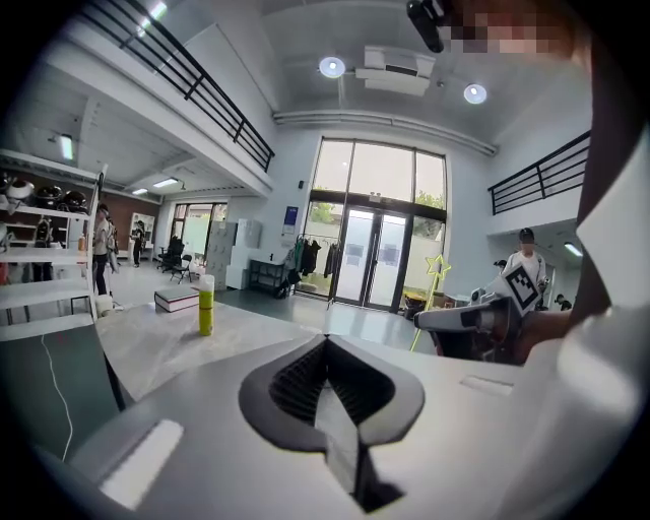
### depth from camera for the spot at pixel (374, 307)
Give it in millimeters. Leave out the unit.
3561

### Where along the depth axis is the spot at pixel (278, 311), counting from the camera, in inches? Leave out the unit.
104.9

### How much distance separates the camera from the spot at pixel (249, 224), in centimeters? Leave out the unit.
334.0

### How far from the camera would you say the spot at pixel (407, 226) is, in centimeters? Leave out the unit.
340.2

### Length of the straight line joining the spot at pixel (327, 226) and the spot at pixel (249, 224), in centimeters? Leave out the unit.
187.4

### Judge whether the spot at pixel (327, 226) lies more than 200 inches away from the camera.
no

